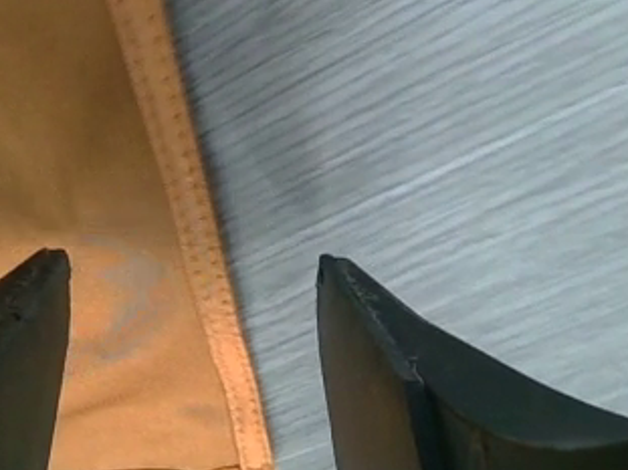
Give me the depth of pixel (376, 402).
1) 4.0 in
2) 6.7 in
1
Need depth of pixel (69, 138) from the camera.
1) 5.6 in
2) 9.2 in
1
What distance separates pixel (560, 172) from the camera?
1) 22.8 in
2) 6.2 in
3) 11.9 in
2
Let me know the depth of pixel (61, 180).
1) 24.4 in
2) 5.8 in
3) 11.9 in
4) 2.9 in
2
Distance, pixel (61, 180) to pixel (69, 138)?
0.4 in
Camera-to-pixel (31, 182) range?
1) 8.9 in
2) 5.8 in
2
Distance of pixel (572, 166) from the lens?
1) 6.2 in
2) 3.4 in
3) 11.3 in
1
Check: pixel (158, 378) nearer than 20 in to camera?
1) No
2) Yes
2
